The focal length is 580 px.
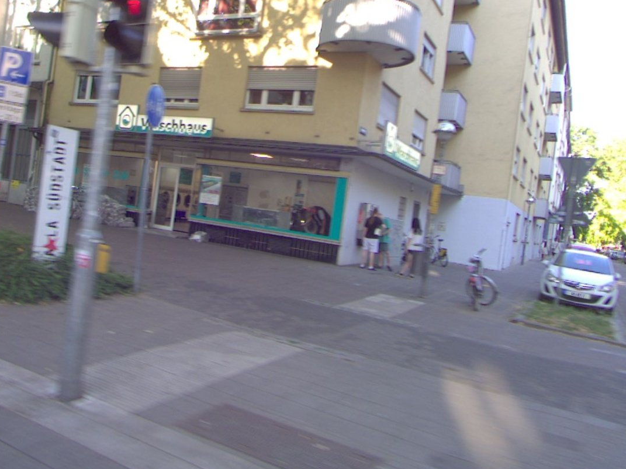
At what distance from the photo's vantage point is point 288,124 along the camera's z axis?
1709 centimetres

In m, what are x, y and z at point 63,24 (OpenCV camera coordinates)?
(-1.67, -1.36, 3.62)

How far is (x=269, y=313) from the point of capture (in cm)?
849

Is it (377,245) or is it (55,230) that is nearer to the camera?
(55,230)

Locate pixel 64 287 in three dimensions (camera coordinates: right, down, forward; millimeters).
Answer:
(-3181, 656, 7065)

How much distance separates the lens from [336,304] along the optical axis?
33.6ft

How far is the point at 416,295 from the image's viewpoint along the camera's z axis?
42.8ft

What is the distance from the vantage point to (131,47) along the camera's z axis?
141 inches

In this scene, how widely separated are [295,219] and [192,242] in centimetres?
335

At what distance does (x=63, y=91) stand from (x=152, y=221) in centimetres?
634

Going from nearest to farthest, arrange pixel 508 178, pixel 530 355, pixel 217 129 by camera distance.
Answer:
1. pixel 530 355
2. pixel 217 129
3. pixel 508 178

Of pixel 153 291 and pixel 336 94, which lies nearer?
pixel 153 291

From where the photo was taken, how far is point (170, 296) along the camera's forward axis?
8492mm

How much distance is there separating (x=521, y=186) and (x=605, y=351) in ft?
73.7

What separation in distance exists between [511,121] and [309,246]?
13.7m

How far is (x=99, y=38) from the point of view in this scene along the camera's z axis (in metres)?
3.57

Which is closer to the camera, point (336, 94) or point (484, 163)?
point (336, 94)

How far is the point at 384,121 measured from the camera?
18732 millimetres

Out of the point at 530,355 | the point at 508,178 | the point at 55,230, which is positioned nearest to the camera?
the point at 55,230

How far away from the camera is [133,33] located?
11.7 ft

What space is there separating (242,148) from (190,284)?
785 centimetres

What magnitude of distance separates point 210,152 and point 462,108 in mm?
12570

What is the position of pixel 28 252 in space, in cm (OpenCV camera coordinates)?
(-354, 23, 682)
